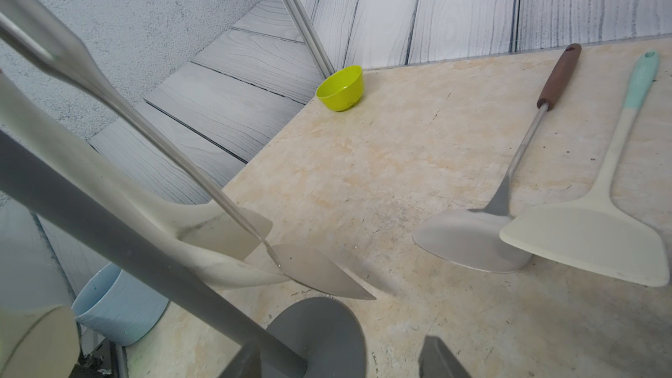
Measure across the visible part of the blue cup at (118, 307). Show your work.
Physical span ≈ 12.2 cm
Edges: (84, 286), (150, 328)
Apparent span = √((150 − 84)² + (328 − 286)²) = 78 px
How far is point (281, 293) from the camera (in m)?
0.353
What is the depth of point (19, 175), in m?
0.113
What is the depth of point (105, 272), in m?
0.440
